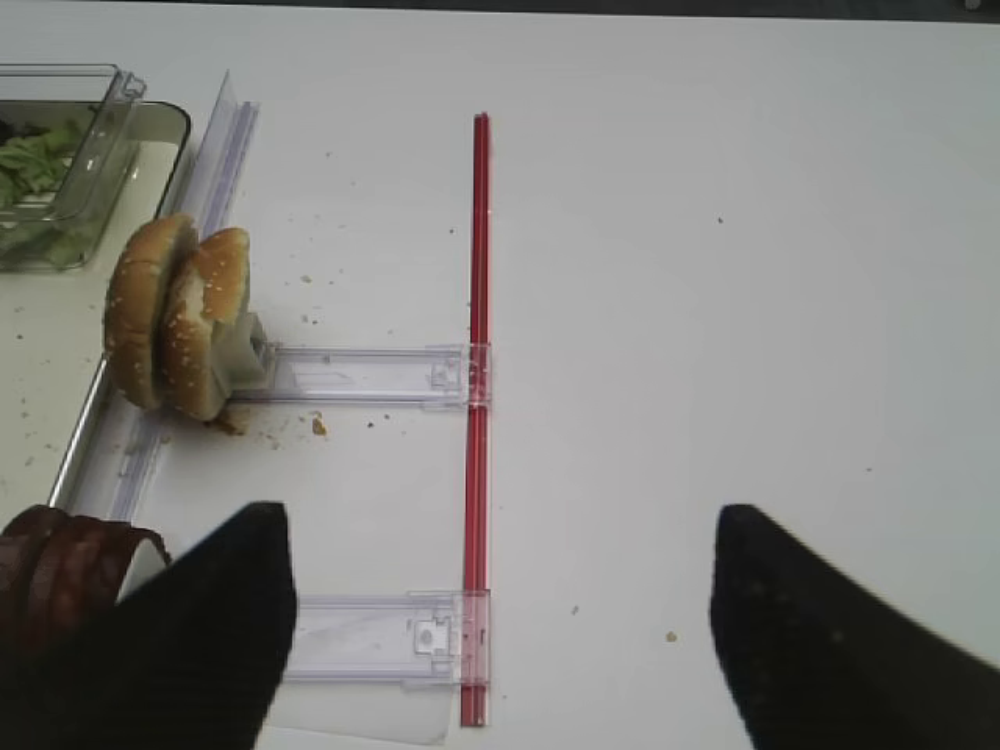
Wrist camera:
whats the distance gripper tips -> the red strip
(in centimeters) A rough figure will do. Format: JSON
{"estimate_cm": 26}
